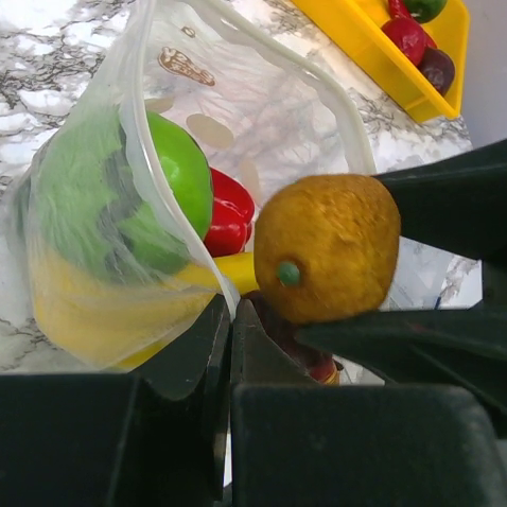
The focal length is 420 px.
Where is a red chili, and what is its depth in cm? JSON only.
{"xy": [405, 32], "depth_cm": 56.7}
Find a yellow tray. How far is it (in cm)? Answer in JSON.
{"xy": [350, 21], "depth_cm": 53.4}
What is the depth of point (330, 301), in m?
0.12
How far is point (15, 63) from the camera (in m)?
0.33
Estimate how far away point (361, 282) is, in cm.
12.2
